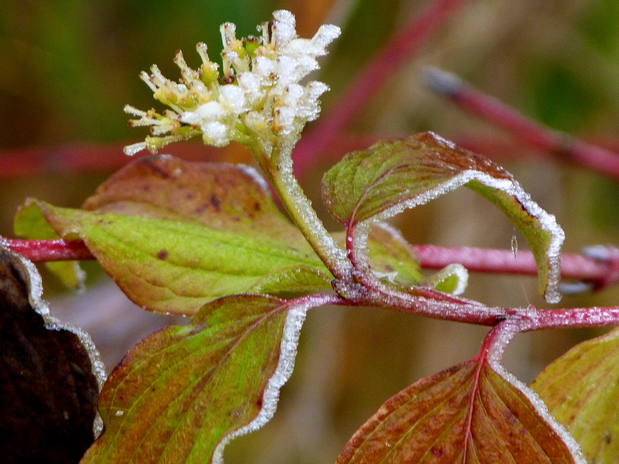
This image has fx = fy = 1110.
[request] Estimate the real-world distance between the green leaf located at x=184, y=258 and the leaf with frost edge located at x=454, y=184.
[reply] 4.0 centimeters
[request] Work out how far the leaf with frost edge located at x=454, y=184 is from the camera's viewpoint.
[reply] 13.2 centimeters
